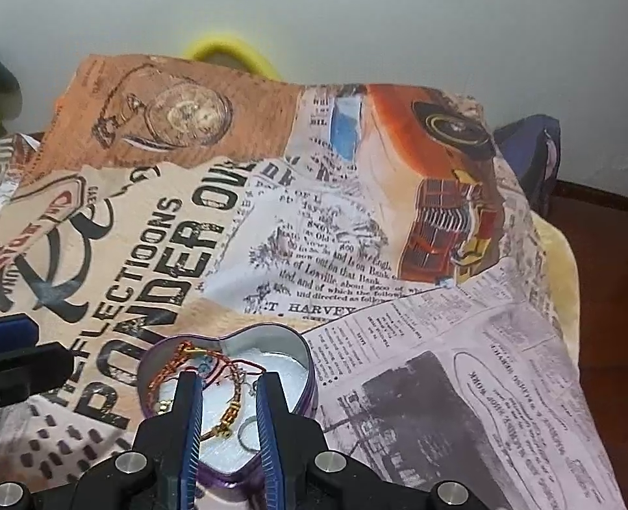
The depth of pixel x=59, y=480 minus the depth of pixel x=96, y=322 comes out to -0.092 m.
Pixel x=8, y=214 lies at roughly 0.460 m from the camera.
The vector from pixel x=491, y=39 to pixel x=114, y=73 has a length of 1.238 m.
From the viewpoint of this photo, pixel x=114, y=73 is 0.570 m away.
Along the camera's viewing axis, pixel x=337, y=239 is 0.348 m out.
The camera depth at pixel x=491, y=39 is 1.176 m.
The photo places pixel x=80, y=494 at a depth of 0.057 m.
